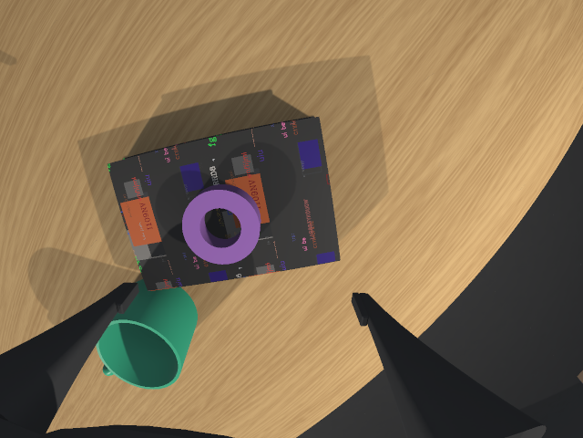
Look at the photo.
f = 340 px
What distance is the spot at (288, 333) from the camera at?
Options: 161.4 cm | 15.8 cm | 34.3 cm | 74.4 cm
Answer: 34.3 cm
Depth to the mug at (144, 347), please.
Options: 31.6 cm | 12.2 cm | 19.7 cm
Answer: 31.6 cm
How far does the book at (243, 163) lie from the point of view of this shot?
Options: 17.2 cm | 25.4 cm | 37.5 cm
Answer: 25.4 cm
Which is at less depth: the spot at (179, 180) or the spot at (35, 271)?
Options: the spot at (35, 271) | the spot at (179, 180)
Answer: the spot at (179, 180)
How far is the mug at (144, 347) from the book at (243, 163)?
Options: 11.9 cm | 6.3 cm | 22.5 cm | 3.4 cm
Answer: 22.5 cm
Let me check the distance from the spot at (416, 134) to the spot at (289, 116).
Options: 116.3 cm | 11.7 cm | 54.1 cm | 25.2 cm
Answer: 11.7 cm
